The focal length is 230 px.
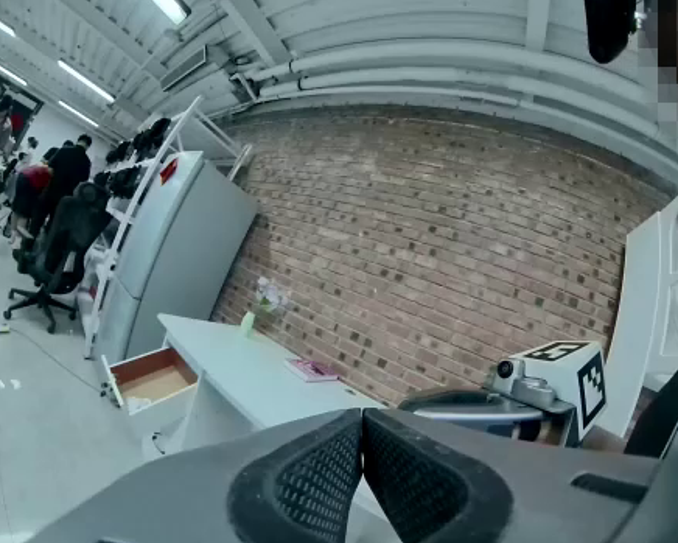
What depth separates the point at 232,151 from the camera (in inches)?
74.66

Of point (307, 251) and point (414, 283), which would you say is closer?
point (414, 283)

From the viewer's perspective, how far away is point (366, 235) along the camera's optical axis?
131.2 centimetres

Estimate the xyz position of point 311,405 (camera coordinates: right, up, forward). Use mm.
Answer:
(-103, -467, 746)

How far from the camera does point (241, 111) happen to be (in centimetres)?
248.1

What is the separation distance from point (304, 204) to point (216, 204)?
0.55 meters

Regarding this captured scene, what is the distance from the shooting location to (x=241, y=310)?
1521 millimetres

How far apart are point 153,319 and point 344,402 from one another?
1.18 meters

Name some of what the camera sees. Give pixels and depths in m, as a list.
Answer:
- drawer (151, 377): 0.832 m

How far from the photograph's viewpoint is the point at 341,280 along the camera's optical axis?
1.28 m

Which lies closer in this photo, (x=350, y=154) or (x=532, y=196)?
(x=532, y=196)

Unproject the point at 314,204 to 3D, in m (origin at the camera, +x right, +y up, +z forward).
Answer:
(-0.160, 0.441, 1.536)

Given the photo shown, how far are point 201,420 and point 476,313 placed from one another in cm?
126.3

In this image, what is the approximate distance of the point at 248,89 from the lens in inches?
76.49

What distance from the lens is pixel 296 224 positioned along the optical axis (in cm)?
154.6

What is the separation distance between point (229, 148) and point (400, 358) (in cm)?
209.0

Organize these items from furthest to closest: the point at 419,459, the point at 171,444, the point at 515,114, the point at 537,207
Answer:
the point at 515,114 → the point at 537,207 → the point at 171,444 → the point at 419,459

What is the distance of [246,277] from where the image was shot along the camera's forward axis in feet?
5.21
